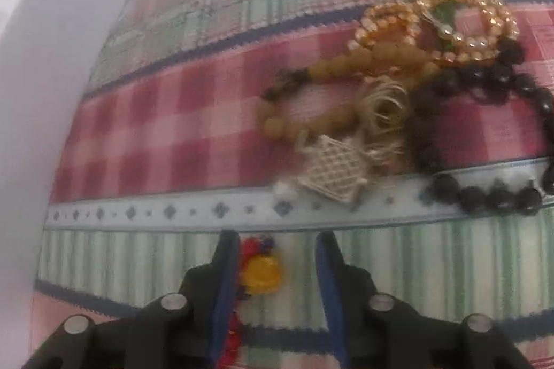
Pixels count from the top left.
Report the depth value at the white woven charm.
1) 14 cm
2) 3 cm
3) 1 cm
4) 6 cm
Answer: 1)
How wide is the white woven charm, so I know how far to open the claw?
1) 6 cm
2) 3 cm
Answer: 2)
